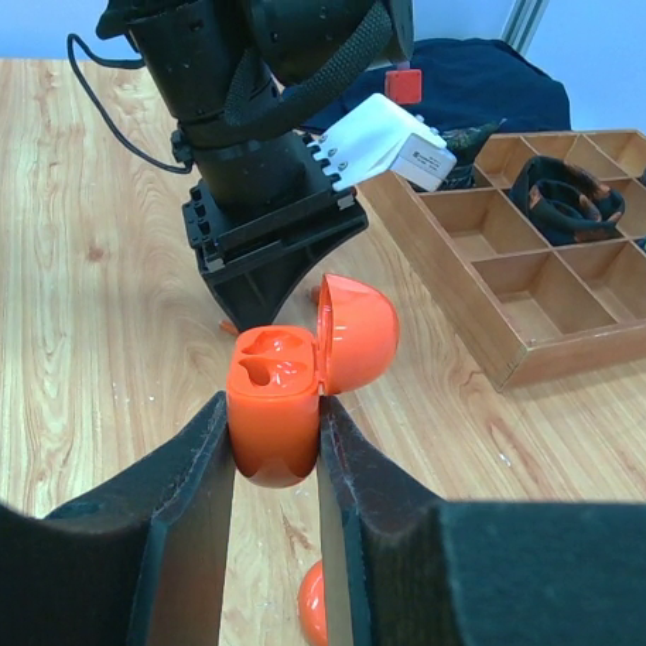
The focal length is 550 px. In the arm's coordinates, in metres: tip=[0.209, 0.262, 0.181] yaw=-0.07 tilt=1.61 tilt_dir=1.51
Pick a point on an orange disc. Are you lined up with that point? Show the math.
Orange disc: pixel (313, 615)
Where the gripper would land if lowered vertically: (277, 407)
Gap right in the image: about 0.041 m
Gap up in the image: about -0.009 m
Image right, in the arm's axes = (cos(yaw), sin(yaw)) = (cos(-0.07), sin(-0.07)) = (0.998, -0.070)
Image up, in the arm's axes = (-sin(yaw), cos(yaw)) = (0.070, 0.998)
Move = gap right * image right + gap up * image up = 0.041 * (0.998, -0.070) + (-0.009) * (0.070, 0.998) = (0.040, -0.012) m
New position = tip + move = (0.209, 0.262) + (0.040, -0.012) = (0.249, 0.250) m
Length of the move = sqrt(0.040^2 + (-0.012)^2) = 0.042 m
Lined up (within 0.02 m)? 0.042 >= 0.02, so no
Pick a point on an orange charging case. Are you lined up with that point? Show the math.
Orange charging case: pixel (284, 366)
Where the gripper would land if lowered vertically: (277, 407)
Gap right in the image: about -0.001 m
Gap up in the image: about -0.008 m, after correcting for the viewing angle (in raw pixels, the point is above the landing spot)
Image right, in the arm's axes = (cos(yaw), sin(yaw)) = (cos(-0.07), sin(-0.07)) = (0.998, -0.070)
Image up, in the arm's axes = (-sin(yaw), cos(yaw)) = (0.070, 0.998)
Move = gap right * image right + gap up * image up = -0.001 * (0.998, -0.070) + (-0.008) * (0.070, 0.998) = (-0.002, -0.008) m
New position = tip + move = (0.209, 0.262) + (-0.002, -0.008) = (0.207, 0.254) m
Length of the move = sqrt((-0.002)^2 + (-0.008)^2) = 0.008 m
Lined up (within 0.02 m)? 0.008 < 0.02, so yes
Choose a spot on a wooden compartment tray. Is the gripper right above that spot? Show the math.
Wooden compartment tray: pixel (542, 311)
Where the gripper would land if lowered vertically: (277, 407)
Gap right in the image: about 0.239 m
Gap up in the image: about 0.236 m
Image right, in the arm's axes = (cos(yaw), sin(yaw)) = (cos(-0.07), sin(-0.07)) = (0.998, -0.070)
Image up, in the arm's axes = (-sin(yaw), cos(yaw)) = (0.070, 0.998)
Move = gap right * image right + gap up * image up = 0.239 * (0.998, -0.070) + 0.236 * (0.070, 0.998) = (0.255, 0.219) m
New position = tip + move = (0.209, 0.262) + (0.255, 0.219) = (0.464, 0.481) m
Length of the move = sqrt(0.255^2 + 0.219^2) = 0.336 m
Lined up (within 0.02 m)? 0.336 >= 0.02, so no
